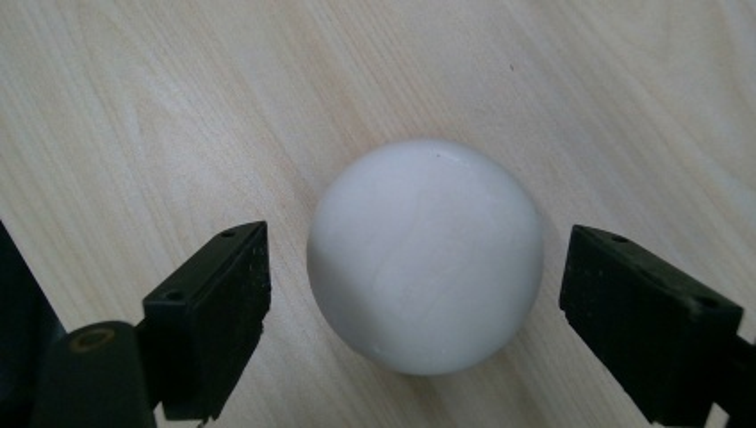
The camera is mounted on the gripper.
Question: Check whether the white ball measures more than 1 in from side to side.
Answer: Yes.

